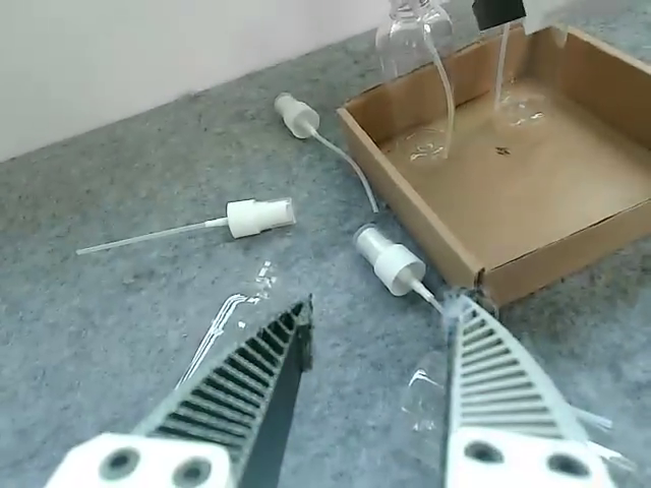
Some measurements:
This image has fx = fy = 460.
(1) I'd like the distance from the camera to the box floor at pixel [529, 173]. (Unit: centimetres)
Solution: 27.4cm
(2) I'd like the distance from the camera to the spot at pixel [437, 127]. (Unit: centimetres)
Solution: 31.5cm
(3) I'd like the distance from the camera to the spot at pixel [400, 408]. (Unit: centimetres)
Solution: 20.8cm
(4) I'd like the distance from the camera to the spot at pixel [188, 412]. (Unit: centimetres)
Solution: 8.9cm
(5) I'd like the distance from the camera to the spot at pixel [116, 120]. (Unit: centimetres)
Solution: 42.2cm
(6) I'd like the distance from the camera to the spot at pixel [513, 450]. (Unit: centimetres)
Solution: 7.4cm
(7) depth check: the spot at pixel [450, 256] vs the spot at pixel [190, 282], which is farther
Solution: the spot at pixel [190, 282]
(8) distance from the spot at pixel [450, 256] to the box floor at pixel [529, 173], in centimetres?
Solution: 9.9cm
